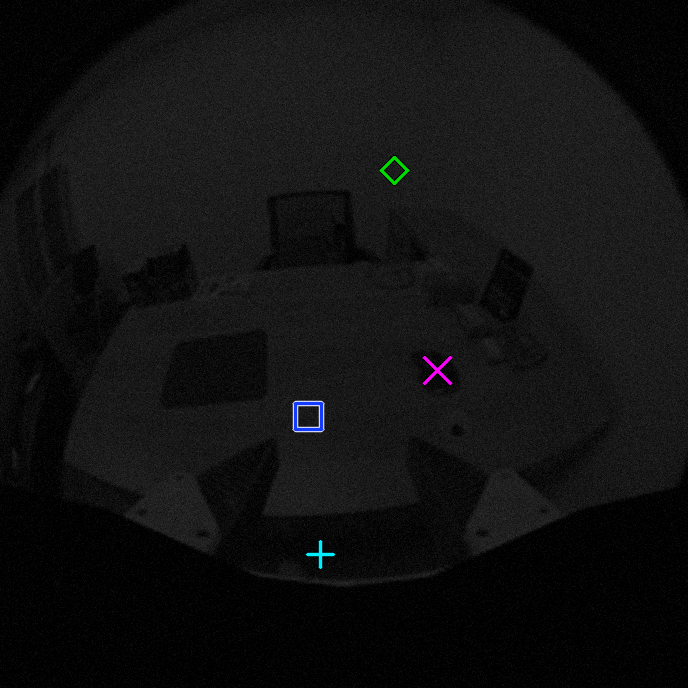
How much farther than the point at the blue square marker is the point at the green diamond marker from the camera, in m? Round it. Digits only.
1.08

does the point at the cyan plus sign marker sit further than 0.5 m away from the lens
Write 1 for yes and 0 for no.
1

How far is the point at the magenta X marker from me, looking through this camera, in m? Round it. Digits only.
0.51

